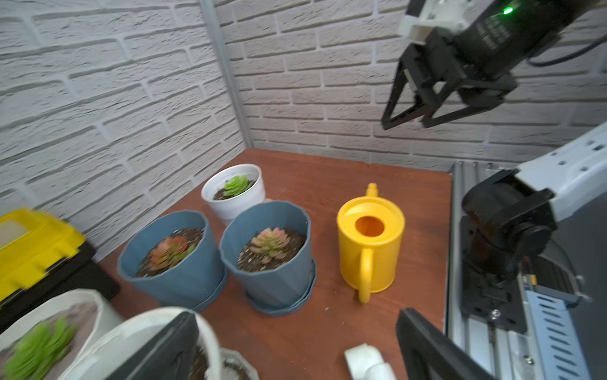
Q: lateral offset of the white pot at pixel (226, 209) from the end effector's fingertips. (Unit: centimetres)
Should be 14.5 centimetres left.
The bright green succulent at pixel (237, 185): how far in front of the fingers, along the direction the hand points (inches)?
Close to 14.4 inches.
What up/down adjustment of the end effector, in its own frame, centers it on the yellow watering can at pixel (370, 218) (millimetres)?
The TCP, moving up or down in the gripper frame to center on the yellow watering can at pixel (370, 218), needs to go 87 millimetres down.
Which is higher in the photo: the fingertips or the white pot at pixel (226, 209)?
In the photo, the white pot at pixel (226, 209) appears higher than the fingertips.
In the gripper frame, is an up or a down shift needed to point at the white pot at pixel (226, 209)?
For pointing at the white pot at pixel (226, 209), the required vertical shift in the end effector's frame is down.
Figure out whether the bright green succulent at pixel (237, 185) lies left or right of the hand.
Left, no doubt.
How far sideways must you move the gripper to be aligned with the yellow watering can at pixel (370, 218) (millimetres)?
108 millimetres right to line up with the yellow watering can at pixel (370, 218).
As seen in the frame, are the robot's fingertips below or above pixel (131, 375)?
The robot's fingertips appear above pixel (131, 375) in the frame.
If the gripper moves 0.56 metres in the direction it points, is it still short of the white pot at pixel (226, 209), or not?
No
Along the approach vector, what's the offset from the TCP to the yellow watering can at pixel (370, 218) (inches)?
Close to 8.4 inches.
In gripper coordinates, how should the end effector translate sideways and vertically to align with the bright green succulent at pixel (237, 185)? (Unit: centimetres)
To line the gripper up with the bright green succulent at pixel (237, 185) in its own frame, it should move 13.5 centimetres left and 10.4 centimetres down.
